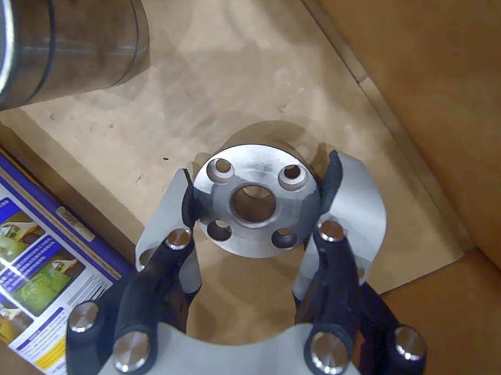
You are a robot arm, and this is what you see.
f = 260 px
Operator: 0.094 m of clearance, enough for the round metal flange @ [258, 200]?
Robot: yep
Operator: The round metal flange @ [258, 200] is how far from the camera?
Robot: 11.3 cm
